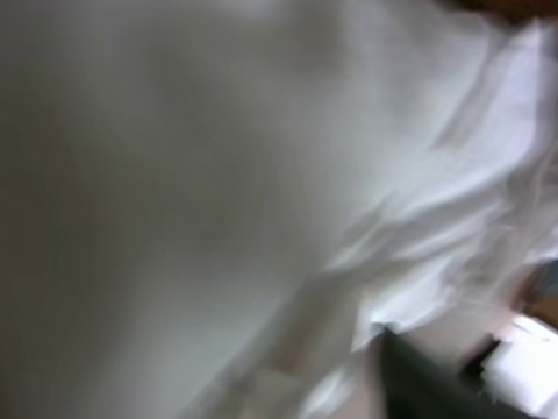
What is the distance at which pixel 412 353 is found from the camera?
0.254ft

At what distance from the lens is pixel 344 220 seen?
0.408 feet

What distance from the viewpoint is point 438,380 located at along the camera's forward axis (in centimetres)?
6.6

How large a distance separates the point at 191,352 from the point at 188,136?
0.060 m

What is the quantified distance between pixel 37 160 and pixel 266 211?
0.055 meters

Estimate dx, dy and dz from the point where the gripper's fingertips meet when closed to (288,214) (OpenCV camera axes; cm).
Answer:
(1.0, -3.3, 1.1)

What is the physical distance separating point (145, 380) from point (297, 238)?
0.056 metres

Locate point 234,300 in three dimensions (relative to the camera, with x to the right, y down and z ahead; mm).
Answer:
(-13, 25, 105)

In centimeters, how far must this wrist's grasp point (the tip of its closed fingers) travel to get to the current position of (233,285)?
1.6

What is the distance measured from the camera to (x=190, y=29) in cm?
6.6

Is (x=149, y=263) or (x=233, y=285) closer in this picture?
(x=149, y=263)

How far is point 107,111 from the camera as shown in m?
0.062

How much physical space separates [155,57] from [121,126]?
1.3cm

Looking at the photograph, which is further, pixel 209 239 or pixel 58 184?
pixel 209 239

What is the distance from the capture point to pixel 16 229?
0.203 ft

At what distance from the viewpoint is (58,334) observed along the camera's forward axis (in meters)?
0.075

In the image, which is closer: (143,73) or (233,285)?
(143,73)

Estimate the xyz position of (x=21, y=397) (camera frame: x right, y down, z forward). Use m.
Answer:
(-0.056, 0.041, 0.078)

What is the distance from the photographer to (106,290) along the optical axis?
76mm

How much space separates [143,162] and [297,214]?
50 mm

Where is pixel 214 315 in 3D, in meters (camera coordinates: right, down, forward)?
(-0.018, 0.029, 0.102)

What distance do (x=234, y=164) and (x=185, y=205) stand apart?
14 mm

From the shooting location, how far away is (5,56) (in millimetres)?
51
